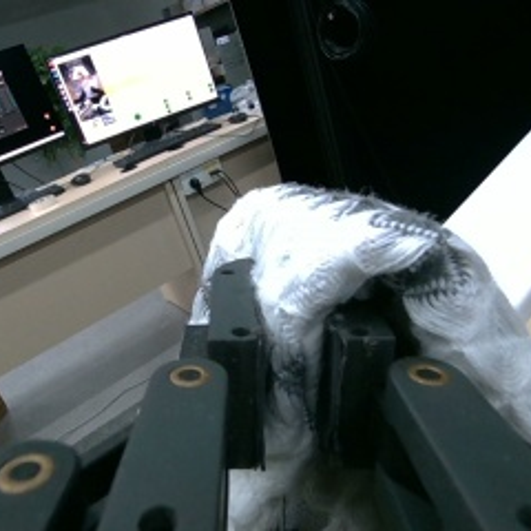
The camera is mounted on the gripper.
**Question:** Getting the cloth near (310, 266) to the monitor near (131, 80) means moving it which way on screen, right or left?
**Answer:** left

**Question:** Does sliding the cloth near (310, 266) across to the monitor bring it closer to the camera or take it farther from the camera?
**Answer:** farther

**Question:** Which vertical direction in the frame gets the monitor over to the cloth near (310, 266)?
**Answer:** down

